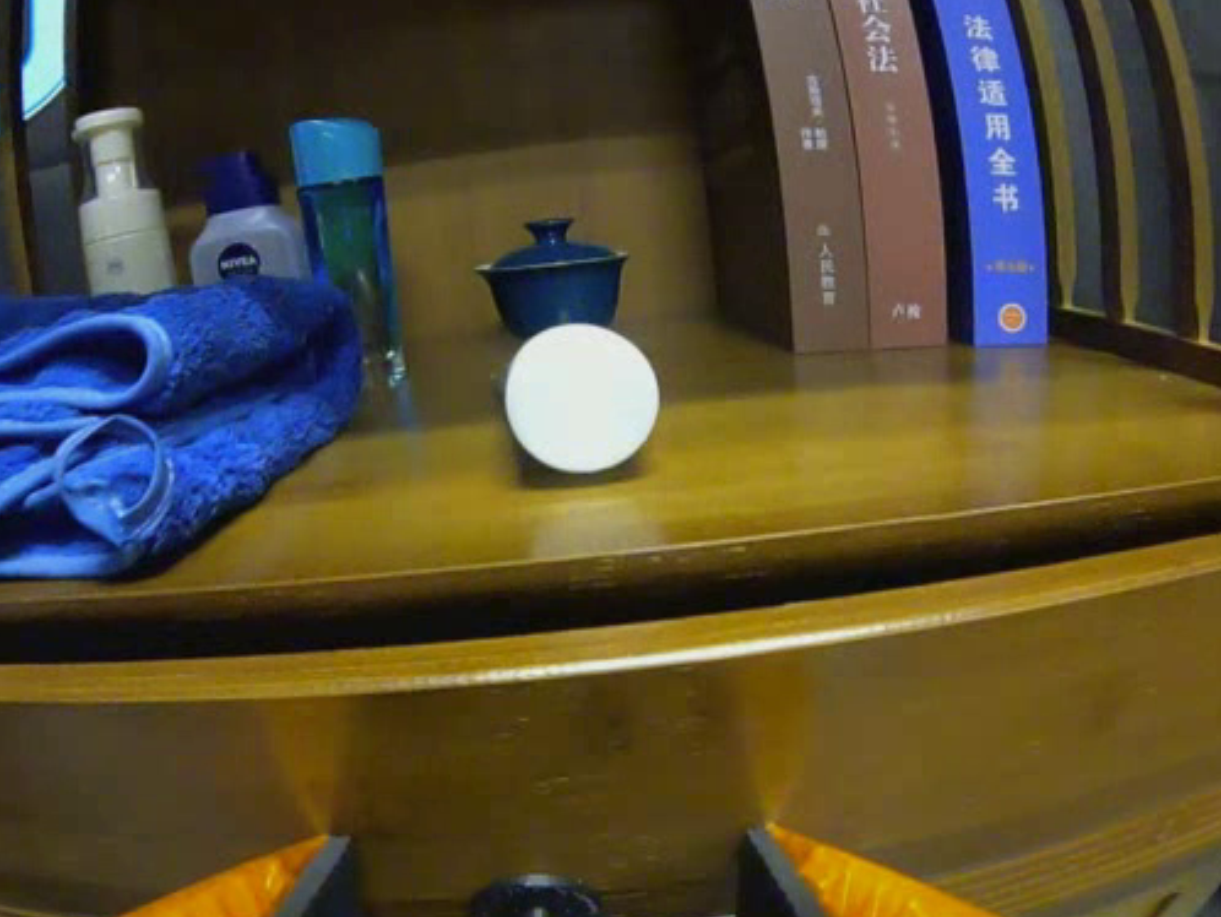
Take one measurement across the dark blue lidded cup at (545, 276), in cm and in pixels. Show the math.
True size ≈ 6.5 cm
Edge pixels: (485, 286), (624, 265)
Apparent size = √((624 − 485)² + (286 − 265)²) = 141 px
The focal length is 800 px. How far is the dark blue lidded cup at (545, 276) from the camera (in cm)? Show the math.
Distance from the camera = focal length × true size ÷ apparent size = 800 × 6.5 ÷ 141 = 36.9 cm
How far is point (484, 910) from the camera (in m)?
0.131
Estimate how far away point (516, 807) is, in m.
0.127
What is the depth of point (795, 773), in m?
0.125
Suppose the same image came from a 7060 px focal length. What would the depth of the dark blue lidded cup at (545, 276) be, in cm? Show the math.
Distance from the camera = focal length × true size ÷ apparent size = 7060 × 6.5 ÷ 141 = 325.5 cm
